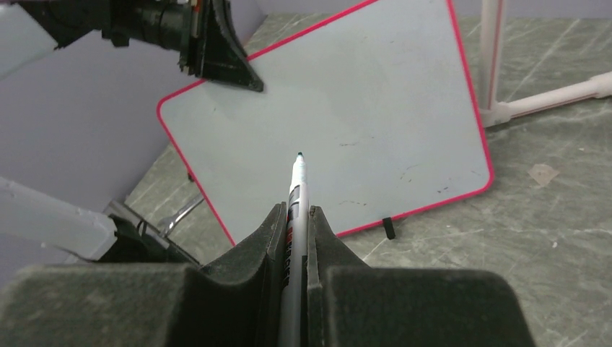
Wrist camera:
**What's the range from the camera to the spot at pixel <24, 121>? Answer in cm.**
62.5

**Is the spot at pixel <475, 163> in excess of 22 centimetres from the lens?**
Yes.

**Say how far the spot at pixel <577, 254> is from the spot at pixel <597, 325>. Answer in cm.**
8.0

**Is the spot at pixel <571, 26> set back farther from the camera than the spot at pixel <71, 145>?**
No.

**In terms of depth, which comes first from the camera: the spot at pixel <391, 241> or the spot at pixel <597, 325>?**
spot at pixel <597, 325>

